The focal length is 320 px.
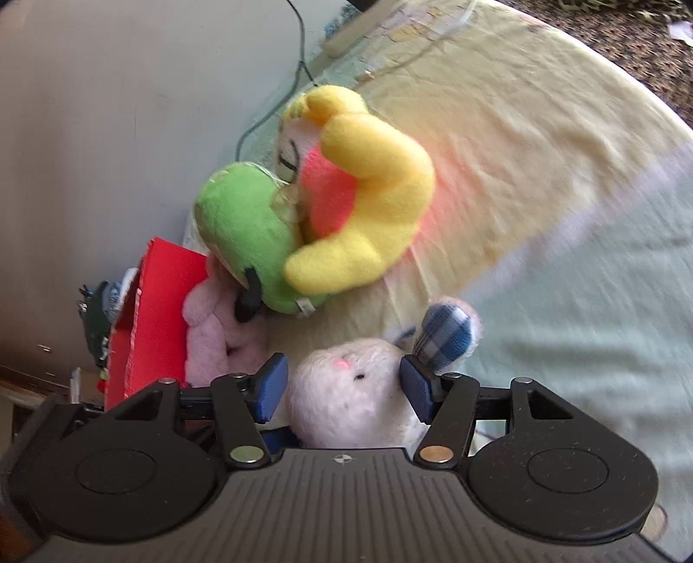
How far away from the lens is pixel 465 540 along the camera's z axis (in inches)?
1.32

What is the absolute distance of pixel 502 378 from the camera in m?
0.14

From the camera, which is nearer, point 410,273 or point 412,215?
point 412,215

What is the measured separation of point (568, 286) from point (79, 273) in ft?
4.13

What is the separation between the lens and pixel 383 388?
113 mm

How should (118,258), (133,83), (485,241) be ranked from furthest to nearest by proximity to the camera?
(118,258) → (133,83) → (485,241)

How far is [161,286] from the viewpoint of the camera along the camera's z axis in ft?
0.98

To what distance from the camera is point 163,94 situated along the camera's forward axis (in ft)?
1.65

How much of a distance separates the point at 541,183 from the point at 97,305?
104.2cm

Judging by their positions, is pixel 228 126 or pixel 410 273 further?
pixel 228 126

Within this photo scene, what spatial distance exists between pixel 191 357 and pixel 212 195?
0.469ft

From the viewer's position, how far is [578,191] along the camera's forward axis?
135 millimetres

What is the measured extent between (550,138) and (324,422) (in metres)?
0.20

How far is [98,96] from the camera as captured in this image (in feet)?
1.46

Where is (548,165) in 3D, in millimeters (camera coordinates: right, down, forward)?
(117, -67, 152)

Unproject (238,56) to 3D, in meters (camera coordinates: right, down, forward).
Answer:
(-0.204, -0.431, 0.486)

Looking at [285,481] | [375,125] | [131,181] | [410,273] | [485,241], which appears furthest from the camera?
[131,181]

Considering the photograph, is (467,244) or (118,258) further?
(118,258)

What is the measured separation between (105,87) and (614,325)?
815mm

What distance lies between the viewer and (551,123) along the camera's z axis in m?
0.15

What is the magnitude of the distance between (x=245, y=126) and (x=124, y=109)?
28.7 centimetres

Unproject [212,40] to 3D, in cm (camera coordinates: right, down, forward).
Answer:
(-25.0, -45.1, 44.2)

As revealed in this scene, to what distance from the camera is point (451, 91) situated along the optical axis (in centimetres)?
22.4
